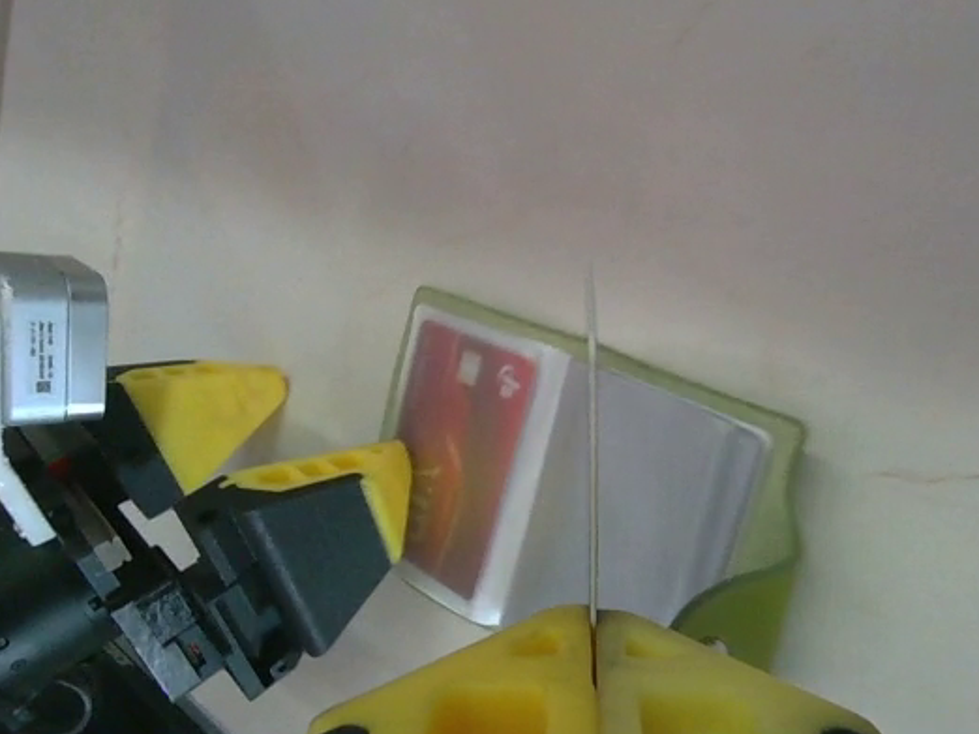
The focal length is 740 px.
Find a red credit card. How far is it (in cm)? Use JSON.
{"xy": [469, 387], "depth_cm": 25.3}
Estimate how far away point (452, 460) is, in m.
0.256
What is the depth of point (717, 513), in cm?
21.0
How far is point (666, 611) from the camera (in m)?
0.219
